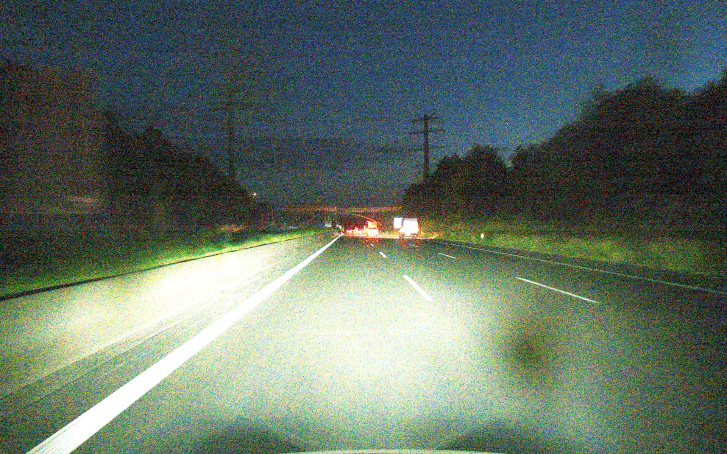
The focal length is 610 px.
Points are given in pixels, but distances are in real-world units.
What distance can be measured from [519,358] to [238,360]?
3.35 m

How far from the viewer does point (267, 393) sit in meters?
5.75

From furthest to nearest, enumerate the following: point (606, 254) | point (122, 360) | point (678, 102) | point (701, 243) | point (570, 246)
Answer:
point (678, 102)
point (570, 246)
point (606, 254)
point (701, 243)
point (122, 360)

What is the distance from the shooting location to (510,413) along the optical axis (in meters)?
5.21

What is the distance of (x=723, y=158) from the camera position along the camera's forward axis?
28.7m

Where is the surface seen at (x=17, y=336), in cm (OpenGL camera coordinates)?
(-338, -103, -586)

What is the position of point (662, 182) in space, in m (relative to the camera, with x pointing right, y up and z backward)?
(16.36, 2.17, -34.15)

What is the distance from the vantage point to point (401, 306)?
12.1 meters

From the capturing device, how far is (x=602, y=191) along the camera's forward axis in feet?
132

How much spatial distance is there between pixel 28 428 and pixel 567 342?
21.5ft

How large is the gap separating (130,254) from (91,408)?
13.9ft

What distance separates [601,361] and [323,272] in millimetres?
14381

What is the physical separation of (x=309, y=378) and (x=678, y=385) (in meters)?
3.73

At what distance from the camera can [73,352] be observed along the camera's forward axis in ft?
22.6

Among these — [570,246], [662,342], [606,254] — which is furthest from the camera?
[570,246]

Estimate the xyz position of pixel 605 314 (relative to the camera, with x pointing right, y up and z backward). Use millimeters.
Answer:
(4304, -1583, -11139)

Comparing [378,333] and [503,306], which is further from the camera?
[503,306]

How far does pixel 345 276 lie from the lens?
1916 centimetres

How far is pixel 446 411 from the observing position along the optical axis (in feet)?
17.2

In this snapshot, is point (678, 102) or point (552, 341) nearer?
point (552, 341)

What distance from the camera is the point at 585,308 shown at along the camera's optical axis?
39.3ft

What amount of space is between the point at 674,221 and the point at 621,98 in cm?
1781

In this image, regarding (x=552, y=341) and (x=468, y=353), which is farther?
(x=552, y=341)
